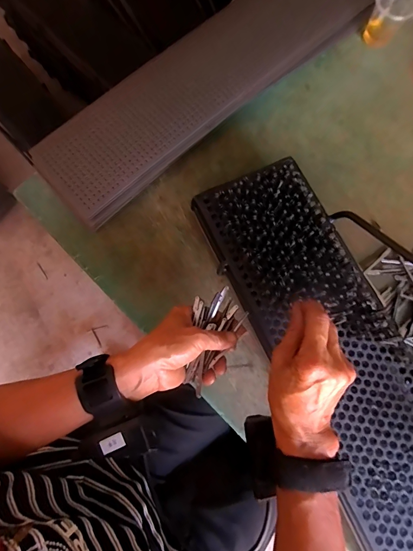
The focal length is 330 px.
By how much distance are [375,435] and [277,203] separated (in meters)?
0.278

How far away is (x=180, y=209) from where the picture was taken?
1.580ft

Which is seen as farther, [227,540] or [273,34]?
[273,34]

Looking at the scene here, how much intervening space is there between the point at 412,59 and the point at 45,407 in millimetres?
725

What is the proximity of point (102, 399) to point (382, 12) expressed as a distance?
686 mm

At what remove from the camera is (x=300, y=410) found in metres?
0.289

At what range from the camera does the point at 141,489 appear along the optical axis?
39.2 cm

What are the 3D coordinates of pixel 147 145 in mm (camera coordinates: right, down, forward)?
(-84, -184, 457)

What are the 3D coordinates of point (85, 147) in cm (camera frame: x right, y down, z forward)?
(-17.0, -17.9, 44.7)

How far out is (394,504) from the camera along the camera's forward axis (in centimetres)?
35.6

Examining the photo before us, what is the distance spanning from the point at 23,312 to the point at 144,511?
79.1cm

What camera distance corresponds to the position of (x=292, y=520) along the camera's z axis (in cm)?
27.8

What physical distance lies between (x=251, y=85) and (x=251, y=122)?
0.051 metres

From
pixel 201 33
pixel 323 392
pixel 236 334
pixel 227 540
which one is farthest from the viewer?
pixel 201 33

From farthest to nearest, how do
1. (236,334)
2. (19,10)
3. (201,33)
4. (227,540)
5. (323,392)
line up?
(19,10)
(201,33)
(227,540)
(236,334)
(323,392)

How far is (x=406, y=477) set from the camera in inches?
14.27

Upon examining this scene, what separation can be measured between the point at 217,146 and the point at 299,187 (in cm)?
15.9

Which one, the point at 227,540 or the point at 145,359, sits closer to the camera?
the point at 145,359

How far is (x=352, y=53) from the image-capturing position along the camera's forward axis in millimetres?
562

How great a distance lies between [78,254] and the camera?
1.497 ft

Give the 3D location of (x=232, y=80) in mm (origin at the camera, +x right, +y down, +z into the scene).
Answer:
(38, -288, 482)

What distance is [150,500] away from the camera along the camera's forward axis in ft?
1.292

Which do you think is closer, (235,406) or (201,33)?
(235,406)
